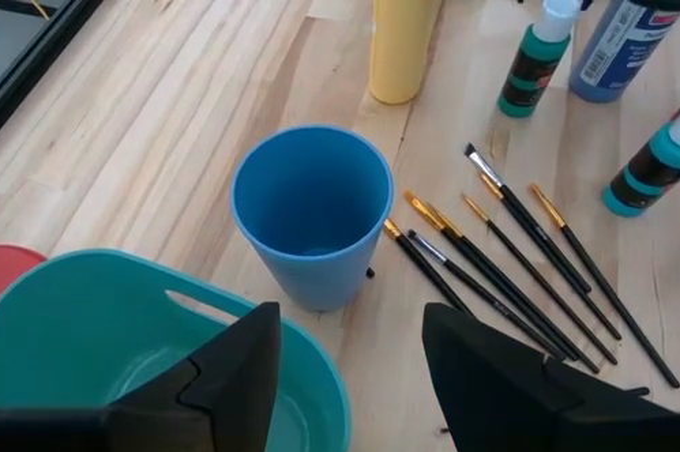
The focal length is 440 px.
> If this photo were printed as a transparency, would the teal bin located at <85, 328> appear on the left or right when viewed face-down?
Right
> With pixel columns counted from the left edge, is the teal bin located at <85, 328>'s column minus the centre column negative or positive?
Negative
